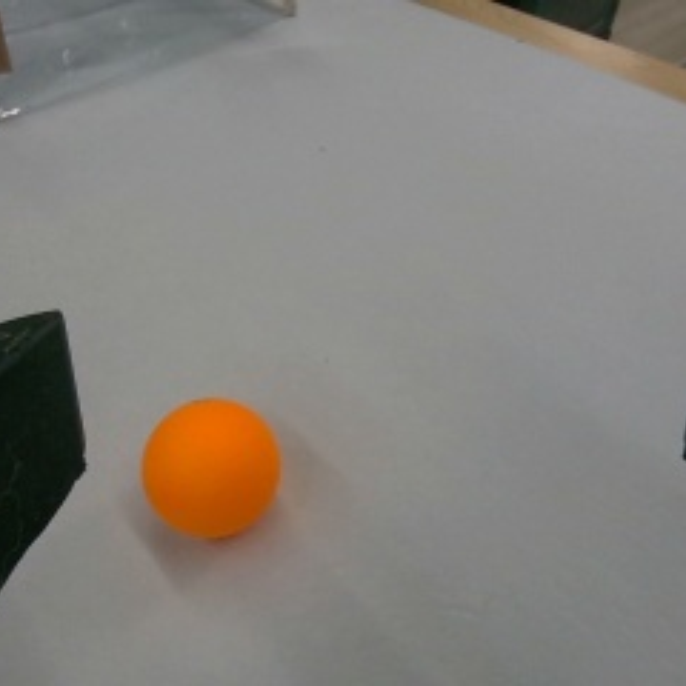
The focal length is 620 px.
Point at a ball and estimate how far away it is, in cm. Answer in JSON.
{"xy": [212, 467], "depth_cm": 16.9}
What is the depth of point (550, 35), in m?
0.446
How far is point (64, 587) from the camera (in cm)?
17.7
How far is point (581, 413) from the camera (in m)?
0.220
